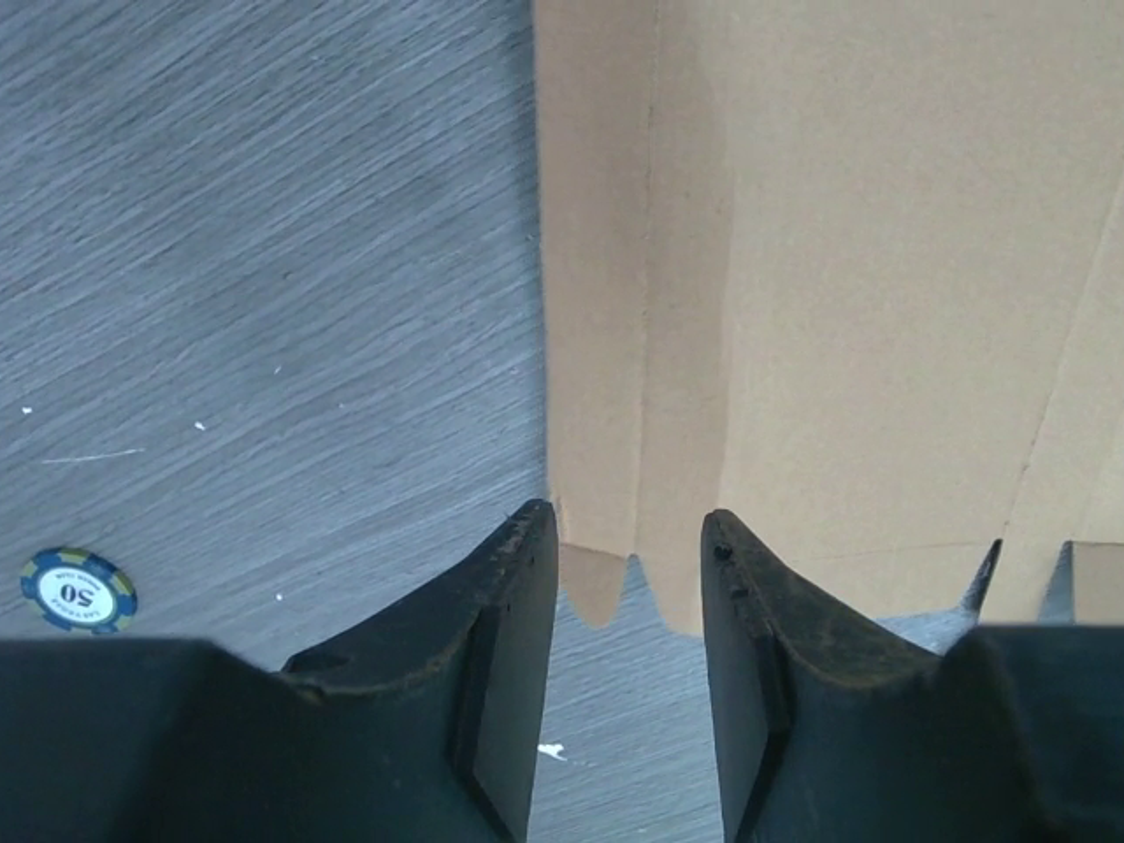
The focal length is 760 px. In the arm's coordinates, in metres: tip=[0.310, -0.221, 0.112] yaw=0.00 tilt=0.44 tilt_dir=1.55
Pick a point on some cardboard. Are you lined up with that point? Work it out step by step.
Cardboard: at (956, 236)
Spot straight below the gripper: (626, 354)
Error right in the picture: about 0.094 m
Error up in the picture: about 0.037 m
Picture right, in the arm's axes = (cos(yaw), sin(yaw)) = (cos(0.00), sin(0.00)) = (1.000, 0.000)
Picture up, in the arm's axes = (-sin(yaw), cos(yaw)) = (0.000, 1.000)
Move = error right * picture right + error up * picture up = 0.094 * (1.000, 0.000) + 0.037 * (0.000, 1.000) = (0.094, 0.037) m
Target = tip + move = (0.310, -0.221) + (0.094, 0.037) = (0.404, -0.184) m
Length of the move = sqrt(0.094^2 + 0.037^2) = 0.101 m
Lined up (within 0.02 m)? 0.101 >= 0.02, so no
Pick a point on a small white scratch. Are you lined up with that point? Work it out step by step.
Small white scratch: at (113, 455)
Spot straight below the gripper: (626, 354)
Error right in the picture: about -0.174 m
Error up in the picture: about -0.038 m
Picture right, in the arm's axes = (cos(yaw), sin(yaw)) = (cos(0.00), sin(0.00)) = (1.000, 0.000)
Picture up, in the arm's axes = (-sin(yaw), cos(yaw)) = (0.000, 1.000)
Move = error right * picture right + error up * picture up = -0.174 * (1.000, 0.000) + (-0.038) * (0.000, 1.000) = (-0.174, -0.038) m
Target = tip + move = (0.310, -0.221) + (-0.174, -0.038) = (0.136, -0.259) m
Length of the move = sqrt((-0.174)^2 + (-0.038)^2) = 0.178 m
Lined up (within 0.02 m)? 0.178 >= 0.02, so no
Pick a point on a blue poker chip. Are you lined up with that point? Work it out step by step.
Blue poker chip: at (76, 587)
Spot straight below the gripper: (626, 354)
Error right in the picture: about -0.204 m
Error up in the picture: about -0.093 m
Picture right, in the arm's axes = (cos(yaw), sin(yaw)) = (cos(0.00), sin(0.00)) = (1.000, 0.000)
Picture up, in the arm's axes = (-sin(yaw), cos(yaw)) = (0.000, 1.000)
Move = error right * picture right + error up * picture up = -0.204 * (1.000, 0.000) + (-0.093) * (0.000, 1.000) = (-0.204, -0.093) m
Target = tip + move = (0.310, -0.221) + (-0.204, -0.093) = (0.106, -0.314) m
Length of the move = sqrt((-0.204)^2 + (-0.093)^2) = 0.224 m
Lined up (within 0.02 m)? 0.224 >= 0.02, so no
